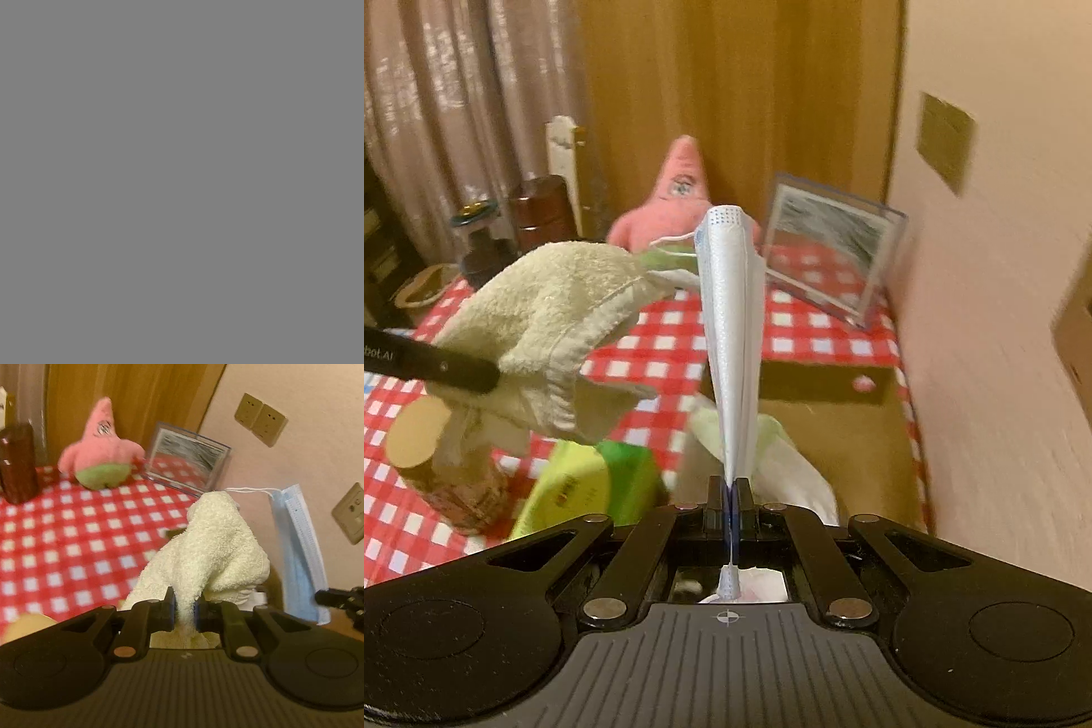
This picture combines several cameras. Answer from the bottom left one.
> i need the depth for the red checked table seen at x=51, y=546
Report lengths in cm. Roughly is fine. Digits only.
38
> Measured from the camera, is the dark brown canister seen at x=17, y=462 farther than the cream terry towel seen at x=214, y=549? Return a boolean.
True
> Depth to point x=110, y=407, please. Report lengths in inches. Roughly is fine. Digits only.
17
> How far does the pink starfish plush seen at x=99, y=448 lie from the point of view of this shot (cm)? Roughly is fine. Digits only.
43
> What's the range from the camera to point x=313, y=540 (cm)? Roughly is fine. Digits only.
19
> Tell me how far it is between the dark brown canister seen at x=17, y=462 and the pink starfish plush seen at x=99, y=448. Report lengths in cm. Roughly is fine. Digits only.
20
